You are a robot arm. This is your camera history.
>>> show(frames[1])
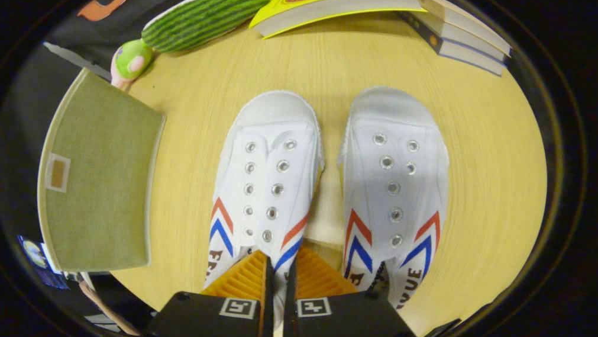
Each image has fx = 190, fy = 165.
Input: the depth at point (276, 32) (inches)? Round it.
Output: 9
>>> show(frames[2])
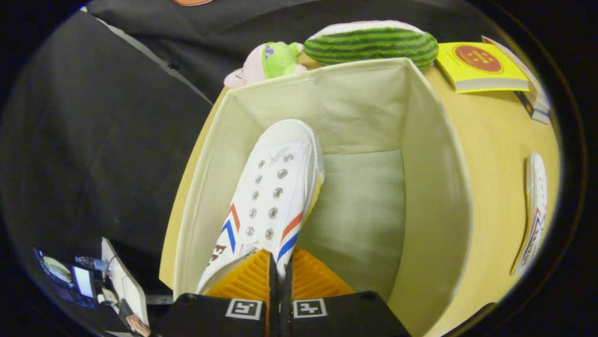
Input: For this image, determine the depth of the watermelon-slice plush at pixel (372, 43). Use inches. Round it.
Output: 10
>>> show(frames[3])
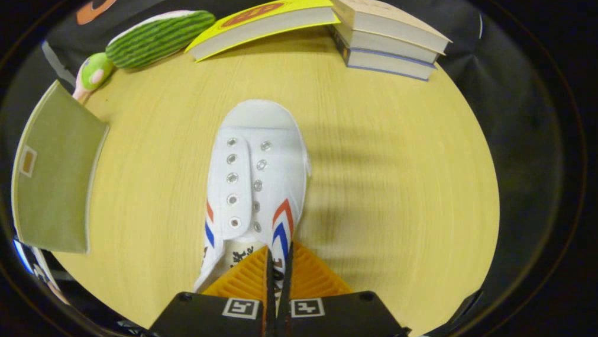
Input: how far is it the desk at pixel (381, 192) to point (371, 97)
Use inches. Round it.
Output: 6
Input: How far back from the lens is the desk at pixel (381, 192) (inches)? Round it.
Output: 8
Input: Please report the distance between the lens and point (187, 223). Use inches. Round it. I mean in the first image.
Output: 7
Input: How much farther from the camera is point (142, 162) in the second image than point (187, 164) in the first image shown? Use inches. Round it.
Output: 16
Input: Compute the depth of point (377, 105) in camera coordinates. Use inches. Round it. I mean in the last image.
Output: 9
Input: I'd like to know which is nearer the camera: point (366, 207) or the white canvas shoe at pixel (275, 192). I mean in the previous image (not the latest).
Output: white canvas shoe at pixel (275, 192)
